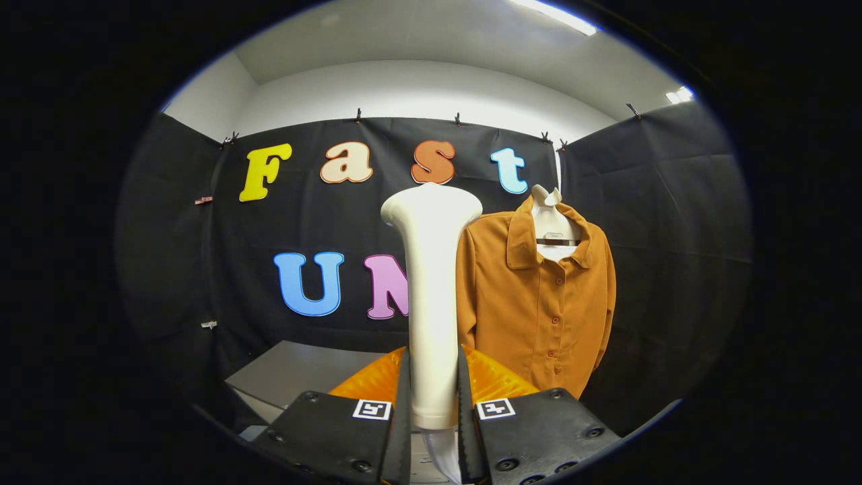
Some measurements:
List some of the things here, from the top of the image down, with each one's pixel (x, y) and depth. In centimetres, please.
black curtain: [302, 213], 83.0 cm
white mannequin: [549, 223], 44.9 cm
blue letter U: [289, 265], 81.4 cm
purple letter N: [388, 279], 92.0 cm
orange button-up shirt: [548, 321], 41.8 cm

